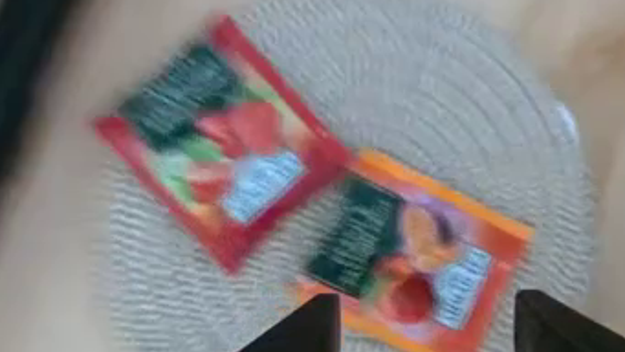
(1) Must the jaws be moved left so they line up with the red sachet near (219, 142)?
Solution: Yes.
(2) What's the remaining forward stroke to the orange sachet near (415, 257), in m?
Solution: Approximately 0.115 m.
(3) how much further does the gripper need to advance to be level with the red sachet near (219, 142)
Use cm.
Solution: Approximately 11.9 cm.
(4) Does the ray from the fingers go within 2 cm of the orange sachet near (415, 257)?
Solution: No.
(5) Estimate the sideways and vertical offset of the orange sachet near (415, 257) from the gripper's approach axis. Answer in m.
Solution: 0.004 m right, 0.038 m down.
